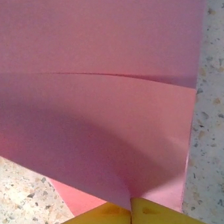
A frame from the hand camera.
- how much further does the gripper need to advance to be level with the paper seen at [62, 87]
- 3.0cm
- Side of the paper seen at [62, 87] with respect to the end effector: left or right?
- left
